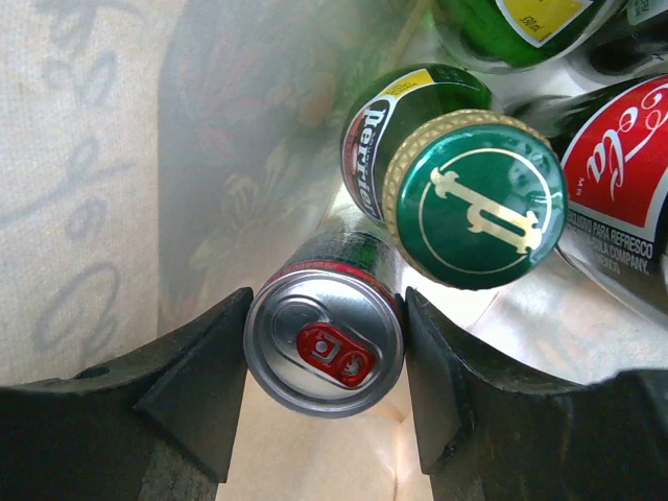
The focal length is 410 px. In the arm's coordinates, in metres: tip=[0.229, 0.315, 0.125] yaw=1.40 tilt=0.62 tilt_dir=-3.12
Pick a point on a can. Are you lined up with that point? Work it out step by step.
Can: at (324, 336)
Spot straight below the gripper: (327, 299)
Gap right in the image ≈ 0.002 m
Gap up in the image ≈ -0.003 m
Image right, in the arm's axes = (cos(yaw), sin(yaw)) = (cos(1.40), sin(1.40)) = (0.170, 0.985)
Image up, in the arm's axes = (-sin(yaw), cos(yaw)) = (-0.985, 0.170)
Move = gap right · image right + gap up · image up = 0.002 · (0.170, 0.985) + (-0.003) · (-0.985, 0.170) = (0.003, 0.001) m
Target = tip + move = (0.229, 0.315) + (0.003, 0.001) = (0.232, 0.316) m
Length of the move = √(0.003² + 0.001²) = 0.003 m
Lined up (within 0.02 m)? 0.003 < 0.02, so yes
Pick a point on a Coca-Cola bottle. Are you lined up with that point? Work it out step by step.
Coca-Cola bottle: at (606, 133)
Spot straight below the gripper: (327, 299)
Gap right in the image ≈ 0.072 m
Gap up in the image ≈ 0.058 m
Image right, in the arm's axes = (cos(yaw), sin(yaw)) = (cos(1.40), sin(1.40)) = (0.170, 0.985)
Image up, in the arm's axes = (-sin(yaw), cos(yaw)) = (-0.985, 0.170)
Move = gap right · image right + gap up · image up = 0.072 · (0.170, 0.985) + 0.058 · (-0.985, 0.170) = (-0.045, 0.081) m
Target = tip + move = (0.229, 0.315) + (-0.045, 0.081) = (0.184, 0.396) m
Length of the move = √((-0.045)² + 0.081²) = 0.093 m
Lined up (within 0.02 m)? 0.093 ≥ 0.02, so no
